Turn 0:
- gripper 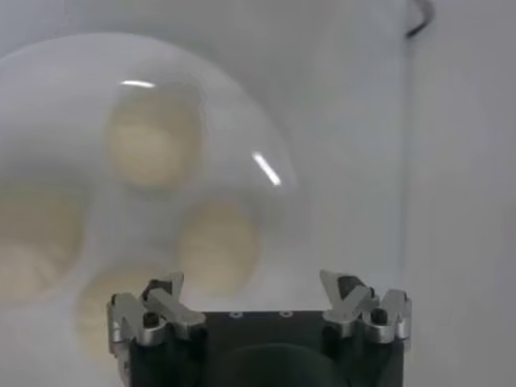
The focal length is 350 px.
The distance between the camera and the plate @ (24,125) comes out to 254 mm.
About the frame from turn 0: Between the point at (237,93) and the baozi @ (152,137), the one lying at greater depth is the point at (237,93).
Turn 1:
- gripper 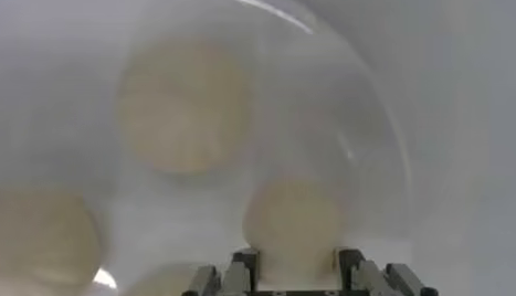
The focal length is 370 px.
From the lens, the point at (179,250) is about 255 mm away.
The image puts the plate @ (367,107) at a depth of 247 mm.
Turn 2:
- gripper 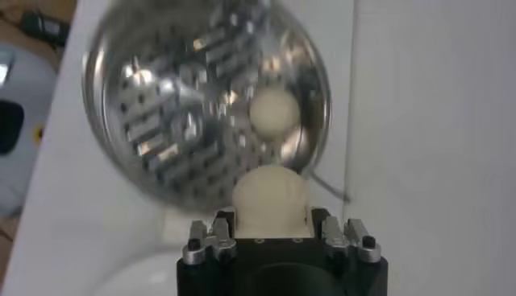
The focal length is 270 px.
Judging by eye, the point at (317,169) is 597 mm from the camera.
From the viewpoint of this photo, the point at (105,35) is 303 mm away.
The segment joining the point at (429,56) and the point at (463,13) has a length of 143 mm.
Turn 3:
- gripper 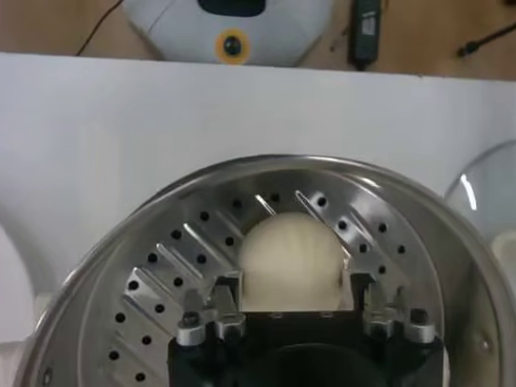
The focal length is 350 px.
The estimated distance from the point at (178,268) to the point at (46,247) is 208 mm.
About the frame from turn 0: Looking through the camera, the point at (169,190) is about 314 mm away.
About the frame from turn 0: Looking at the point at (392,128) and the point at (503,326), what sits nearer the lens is the point at (503,326).
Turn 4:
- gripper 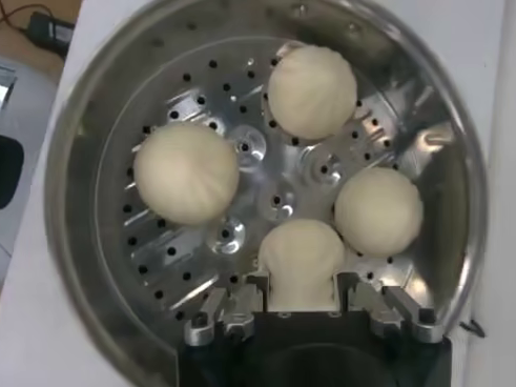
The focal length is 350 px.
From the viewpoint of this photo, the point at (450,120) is 260 mm away.
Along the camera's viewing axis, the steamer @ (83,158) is 235 mm out.
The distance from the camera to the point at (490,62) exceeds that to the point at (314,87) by 255 mm.
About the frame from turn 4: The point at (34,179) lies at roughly 409 mm from the camera.
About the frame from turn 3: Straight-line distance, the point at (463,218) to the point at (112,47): 1117 mm.
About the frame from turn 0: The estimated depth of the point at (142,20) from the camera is 313 mm.
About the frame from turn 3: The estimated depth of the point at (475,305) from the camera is 233 mm.
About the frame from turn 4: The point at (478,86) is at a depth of 509 mm.
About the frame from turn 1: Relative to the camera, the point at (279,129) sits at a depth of 246 mm.
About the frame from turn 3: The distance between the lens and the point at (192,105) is 384 mm.
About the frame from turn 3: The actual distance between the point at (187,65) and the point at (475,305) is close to 348 mm.
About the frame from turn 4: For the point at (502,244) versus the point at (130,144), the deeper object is the point at (502,244).
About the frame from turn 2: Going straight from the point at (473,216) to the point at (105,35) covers 766 mm.
